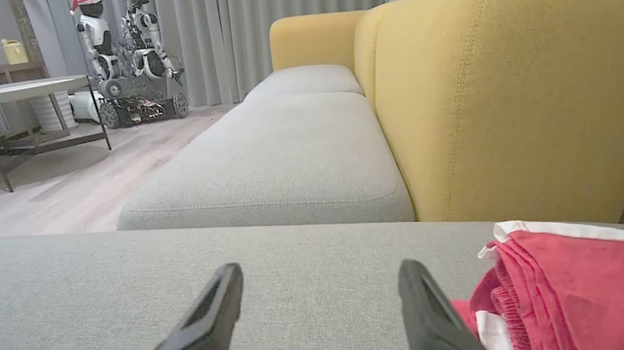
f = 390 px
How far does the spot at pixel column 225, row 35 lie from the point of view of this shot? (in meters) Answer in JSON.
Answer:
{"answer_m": 3.78}
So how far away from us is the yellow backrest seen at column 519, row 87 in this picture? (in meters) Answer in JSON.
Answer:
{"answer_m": 0.54}
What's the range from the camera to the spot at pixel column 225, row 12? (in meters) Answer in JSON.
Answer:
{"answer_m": 3.71}
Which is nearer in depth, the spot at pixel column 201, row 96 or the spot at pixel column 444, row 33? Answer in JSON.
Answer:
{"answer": "spot at pixel column 444, row 33"}
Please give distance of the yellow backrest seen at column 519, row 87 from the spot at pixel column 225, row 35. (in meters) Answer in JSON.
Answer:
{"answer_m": 3.59}
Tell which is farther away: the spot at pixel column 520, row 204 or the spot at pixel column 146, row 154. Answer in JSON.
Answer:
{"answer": "spot at pixel column 146, row 154"}
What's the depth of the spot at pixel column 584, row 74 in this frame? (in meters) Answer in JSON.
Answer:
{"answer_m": 0.53}
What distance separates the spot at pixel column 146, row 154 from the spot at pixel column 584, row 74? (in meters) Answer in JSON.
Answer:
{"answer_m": 2.32}
